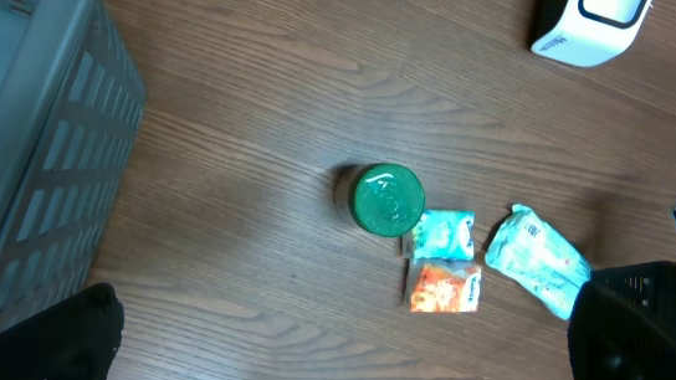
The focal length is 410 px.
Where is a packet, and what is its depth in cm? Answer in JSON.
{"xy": [531, 255], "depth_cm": 44.0}
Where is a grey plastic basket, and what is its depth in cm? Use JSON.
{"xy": [34, 96], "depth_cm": 13.3}
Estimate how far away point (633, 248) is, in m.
0.488
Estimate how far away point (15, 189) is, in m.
0.135
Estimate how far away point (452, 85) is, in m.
0.458
